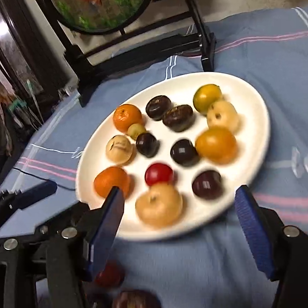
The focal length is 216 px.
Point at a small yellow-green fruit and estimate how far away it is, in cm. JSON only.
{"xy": [135, 130], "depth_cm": 28.9}
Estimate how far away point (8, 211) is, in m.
0.157
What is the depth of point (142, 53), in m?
0.464
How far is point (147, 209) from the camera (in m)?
0.184
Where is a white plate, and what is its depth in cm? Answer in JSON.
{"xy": [261, 130], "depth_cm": 20.3}
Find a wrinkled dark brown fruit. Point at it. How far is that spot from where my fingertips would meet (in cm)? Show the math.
Where the fingertips would meet: pixel (183, 194), depth ≈ 12.9 cm
Wrinkled dark brown fruit: pixel (178, 117), depth ≈ 27.4 cm
Forward = object depth − fingertip depth = 27.4 − 12.9 = 14.5 cm
Right of the fingertips ≈ -0.4 cm
Down from the fingertips ≈ -5.9 cm
Total distance = √(forward² + right² + down²) = √(14.5² + (-0.4)² + (-5.9)²) = 15.7 cm
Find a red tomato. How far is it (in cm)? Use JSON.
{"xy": [110, 274], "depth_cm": 16.5}
